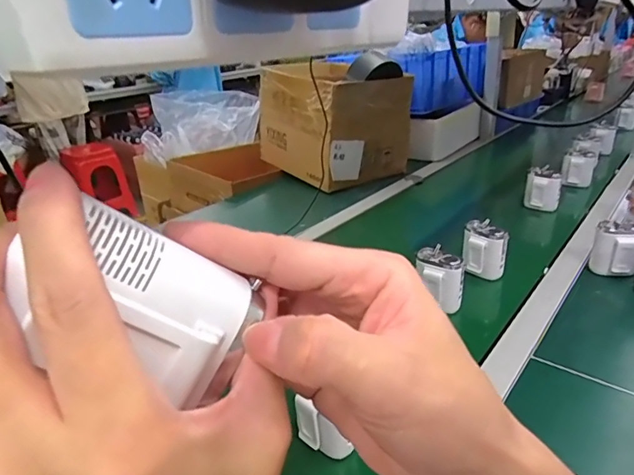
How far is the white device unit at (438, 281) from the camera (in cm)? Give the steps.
Endpoints: (419, 250), (459, 308)
Actual size ≈ 10.3 cm
Size in pixels = √((459 − 419)² + (308 − 250)²) = 70 px
Focal length ≈ 470 px
Distance from the camera = focal length × actual size / size in pixels = 470 × 10.3 / 70 = 69.2 cm
